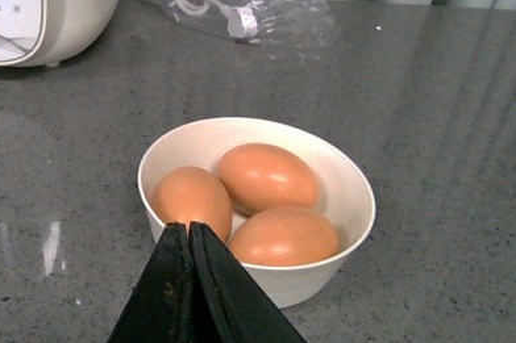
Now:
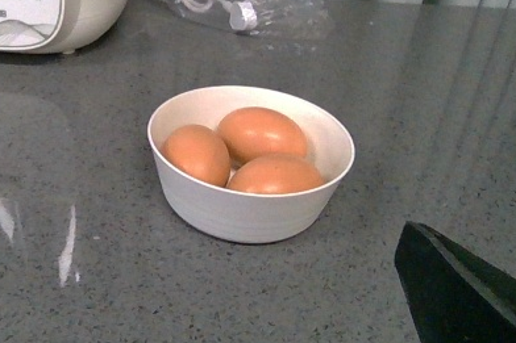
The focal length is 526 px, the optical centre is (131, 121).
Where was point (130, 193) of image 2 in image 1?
[119, 243]
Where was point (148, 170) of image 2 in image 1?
[138, 212]
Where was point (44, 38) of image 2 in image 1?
[24, 53]
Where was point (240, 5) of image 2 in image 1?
[239, 11]
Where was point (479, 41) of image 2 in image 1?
[494, 49]
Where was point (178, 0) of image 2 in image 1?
[172, 3]
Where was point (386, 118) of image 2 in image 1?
[400, 145]
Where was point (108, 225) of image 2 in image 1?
[93, 285]
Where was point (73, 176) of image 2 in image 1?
[54, 221]
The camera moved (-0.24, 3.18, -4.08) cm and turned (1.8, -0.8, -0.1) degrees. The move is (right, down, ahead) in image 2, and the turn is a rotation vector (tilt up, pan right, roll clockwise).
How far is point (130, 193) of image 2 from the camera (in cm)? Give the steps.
In image 1: (119, 243)
Lens distortion: small
Without the rotation = (119, 243) rotated by (-1.8, 0.8, 0.1) degrees = (126, 261)
Disparity in y = 261 − 193 = 68 px
Pixels from centre = 261 − 121 = 140 px
Depth = (focal length × move down − pixels from centre × move ahead) ÷ disparity = (526 × 3.18 − 140 × (-4.08)) ÷ 68 = (1672.68 − (-571.2)) ÷ 68 = 2243.88 ÷ 68 = 33.0 cm
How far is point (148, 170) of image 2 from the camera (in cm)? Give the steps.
In image 1: (138, 212)
Lens distortion: small
Without the rotation = (138, 212) rotated by (-1.8, 0.8, 0.1) degrees = (145, 229)
Disparity in y = 229 − 170 = 59 px
Pixels from centre = 229 − 121 = 108 px
Depth = (focal length × move down − pixels from centre × move ahead) ÷ disparity = (526 × 3.18 − 108 × (-4.08)) ÷ 59 = (1672.68 − (-440.64)) ÷ 59 = 2113.32 ÷ 59 = 35.8 cm
